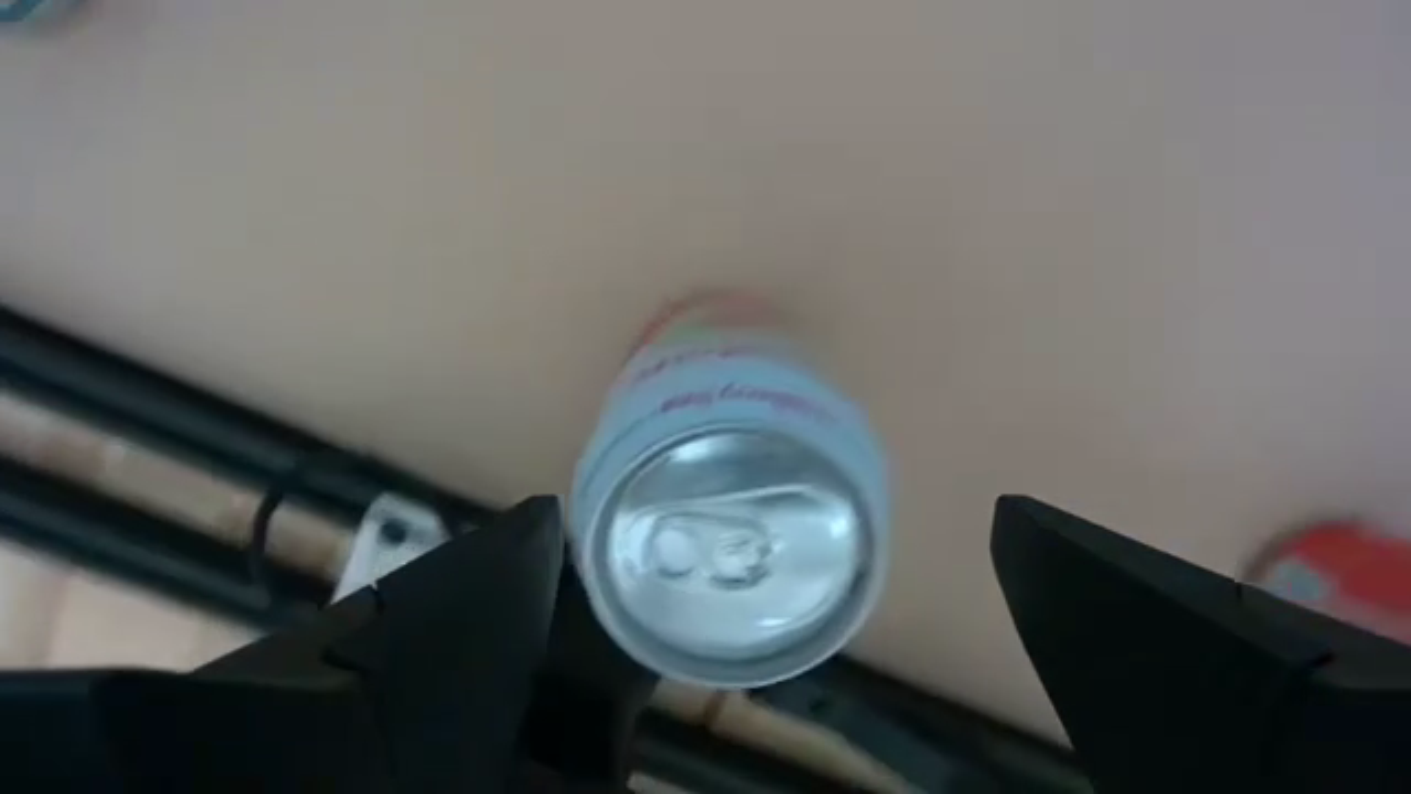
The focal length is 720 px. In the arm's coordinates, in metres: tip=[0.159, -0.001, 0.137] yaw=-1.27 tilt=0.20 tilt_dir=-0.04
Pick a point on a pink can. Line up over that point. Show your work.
Pink can: pixel (724, 523)
Where the gripper would land: (754, 476)
Error right in the picture ≈ -0.006 m
Error up in the picture ≈ -0.010 m
Picture right, in the arm's axes = (cos(yaw), sin(yaw)) = (cos(-1.27), sin(-1.27)) = (0.296, -0.955)
Picture up, in the arm's axes = (-sin(yaw), cos(yaw)) = (0.955, 0.296)
Move = error right · picture right + error up · picture up = -0.006 · (0.296, -0.955) + (-0.010) · (0.955, 0.296) = (-0.011, 0.003) m
Target = tip + move = (0.159, -0.001) + (-0.011, 0.003) = (0.148, 0.002) m
Length of the move = √((-0.011)² + 0.003²) = 0.011 m
Lined up before moving (within 0.02 m)? 0.011 < 0.02, so yes
